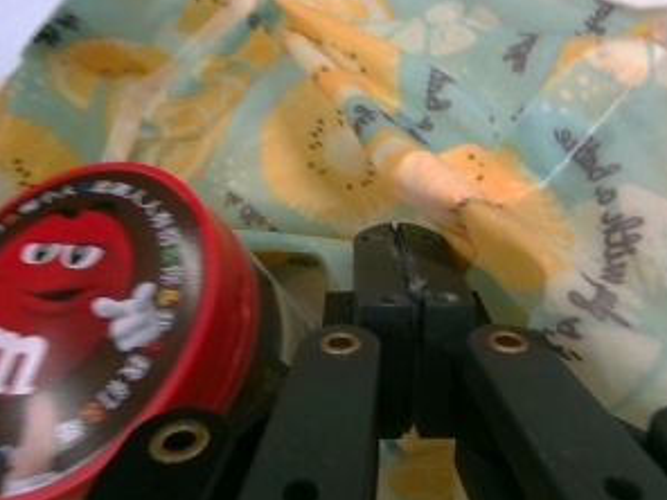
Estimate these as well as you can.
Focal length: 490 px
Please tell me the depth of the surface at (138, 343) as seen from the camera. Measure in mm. 78mm
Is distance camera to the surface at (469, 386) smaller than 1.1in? No
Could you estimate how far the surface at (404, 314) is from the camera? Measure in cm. 7.8cm
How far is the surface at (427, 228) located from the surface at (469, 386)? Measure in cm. 4.7cm
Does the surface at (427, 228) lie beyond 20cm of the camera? No
